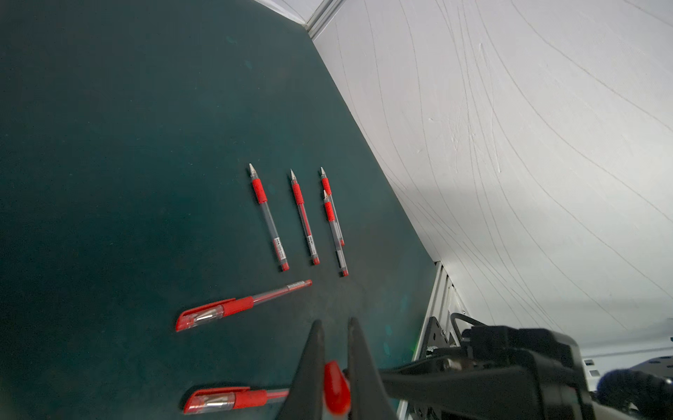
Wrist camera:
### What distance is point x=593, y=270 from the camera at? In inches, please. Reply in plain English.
Its depth is about 19.7in.

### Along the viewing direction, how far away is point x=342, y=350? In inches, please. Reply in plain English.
About 11.8in from the camera.

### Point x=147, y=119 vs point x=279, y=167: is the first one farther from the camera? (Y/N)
N

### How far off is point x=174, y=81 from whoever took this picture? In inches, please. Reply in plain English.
Depth: 10.9in.

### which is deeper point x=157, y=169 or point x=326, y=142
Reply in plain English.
point x=326, y=142

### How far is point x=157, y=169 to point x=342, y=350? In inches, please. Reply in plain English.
The distance is about 11.1in.

